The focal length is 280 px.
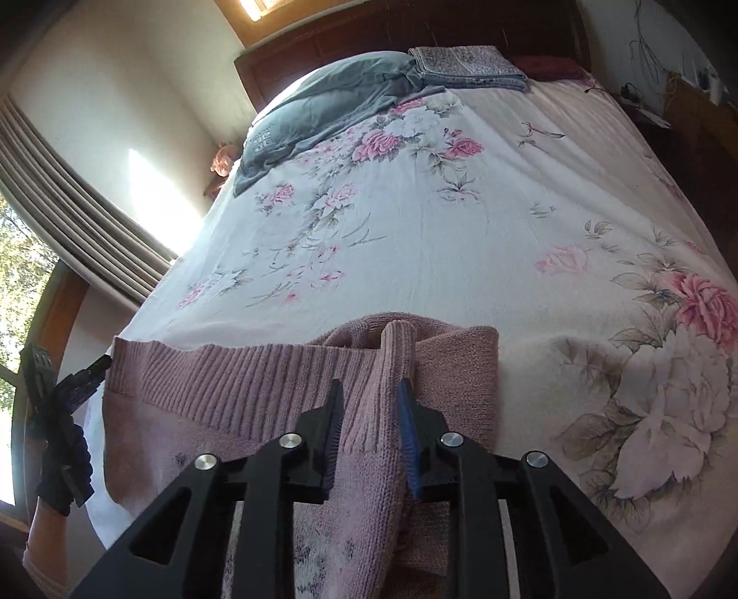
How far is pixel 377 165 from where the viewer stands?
62.6 cm

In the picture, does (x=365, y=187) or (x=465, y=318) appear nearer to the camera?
(x=465, y=318)

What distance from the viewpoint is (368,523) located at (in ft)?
0.347

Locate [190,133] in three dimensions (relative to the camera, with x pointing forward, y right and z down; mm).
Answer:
(1301, -1177, -1189)

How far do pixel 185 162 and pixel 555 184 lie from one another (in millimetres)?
1893

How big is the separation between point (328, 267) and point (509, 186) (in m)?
0.366

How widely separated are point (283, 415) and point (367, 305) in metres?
0.234

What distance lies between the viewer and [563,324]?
0.666ft

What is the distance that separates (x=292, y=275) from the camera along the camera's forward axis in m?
0.521

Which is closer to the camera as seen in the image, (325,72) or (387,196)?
(387,196)

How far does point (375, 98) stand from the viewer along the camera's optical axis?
0.748 metres

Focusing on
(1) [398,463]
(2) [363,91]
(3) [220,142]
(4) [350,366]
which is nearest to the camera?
(1) [398,463]

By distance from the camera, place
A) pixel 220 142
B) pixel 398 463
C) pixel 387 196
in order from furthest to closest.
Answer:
pixel 220 142 → pixel 387 196 → pixel 398 463

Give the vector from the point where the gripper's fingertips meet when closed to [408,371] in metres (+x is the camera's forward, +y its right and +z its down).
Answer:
(0.023, 0.021, -0.005)

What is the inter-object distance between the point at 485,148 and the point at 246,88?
4.542 feet

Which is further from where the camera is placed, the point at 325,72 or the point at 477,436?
the point at 325,72

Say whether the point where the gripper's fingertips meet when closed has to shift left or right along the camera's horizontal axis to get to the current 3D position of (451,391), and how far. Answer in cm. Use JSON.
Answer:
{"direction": "right", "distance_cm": 4.7}

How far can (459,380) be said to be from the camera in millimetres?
157

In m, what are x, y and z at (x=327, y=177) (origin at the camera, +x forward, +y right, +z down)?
(0.711, -0.114, -0.379)

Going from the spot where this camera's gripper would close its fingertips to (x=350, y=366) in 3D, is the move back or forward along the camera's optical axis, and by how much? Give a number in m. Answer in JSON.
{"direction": "forward", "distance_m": 0.055}

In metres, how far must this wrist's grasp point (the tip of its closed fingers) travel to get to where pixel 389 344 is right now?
0.041

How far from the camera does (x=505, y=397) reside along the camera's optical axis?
158mm

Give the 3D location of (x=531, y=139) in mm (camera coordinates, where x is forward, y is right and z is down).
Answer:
(505, 392, -423)

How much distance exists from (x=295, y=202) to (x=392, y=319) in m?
0.636

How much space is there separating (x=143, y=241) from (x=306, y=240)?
3.445 ft

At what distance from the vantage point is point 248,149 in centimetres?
83.3

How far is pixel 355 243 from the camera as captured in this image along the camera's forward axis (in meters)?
0.506
